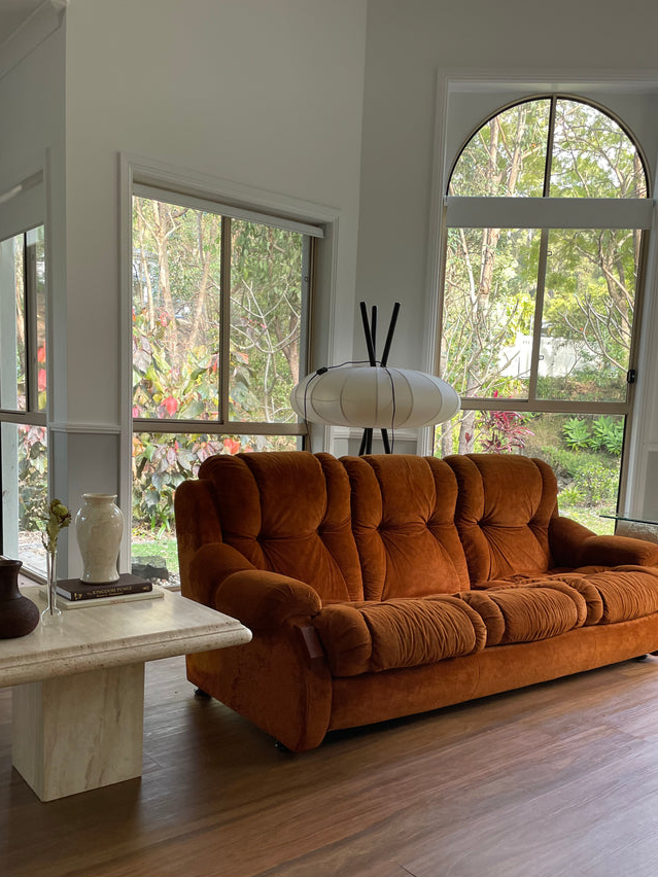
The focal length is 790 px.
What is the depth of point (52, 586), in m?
2.221
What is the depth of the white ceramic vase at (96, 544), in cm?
237.5
